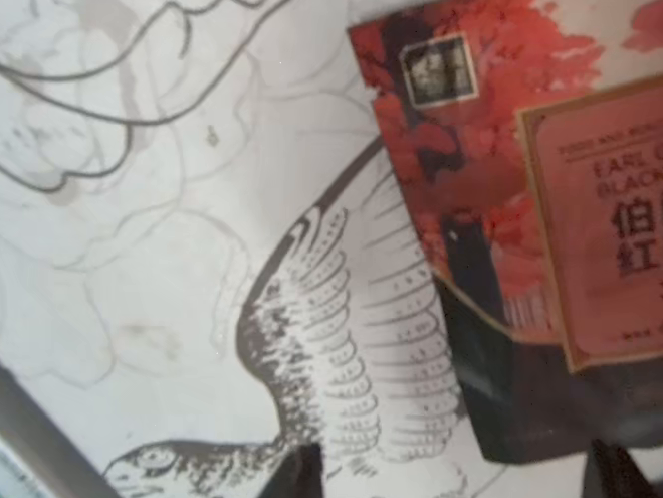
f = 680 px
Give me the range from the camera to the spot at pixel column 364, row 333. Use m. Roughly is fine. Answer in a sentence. The camera is separated from the spot at pixel column 364, row 333 by 0.13 meters.
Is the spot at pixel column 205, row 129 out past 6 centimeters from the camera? yes
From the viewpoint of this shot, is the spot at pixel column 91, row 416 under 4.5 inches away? no
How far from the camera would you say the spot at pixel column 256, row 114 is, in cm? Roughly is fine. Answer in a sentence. Measured from the camera, the spot at pixel column 256, row 114 is 11 centimeters away.
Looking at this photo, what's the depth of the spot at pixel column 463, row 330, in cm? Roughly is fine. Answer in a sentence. Relative to the camera, the spot at pixel column 463, row 330 sits at a depth of 12 centimeters.
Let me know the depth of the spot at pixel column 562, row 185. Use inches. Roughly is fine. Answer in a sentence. The spot at pixel column 562, row 185 is at a depth of 4 inches.
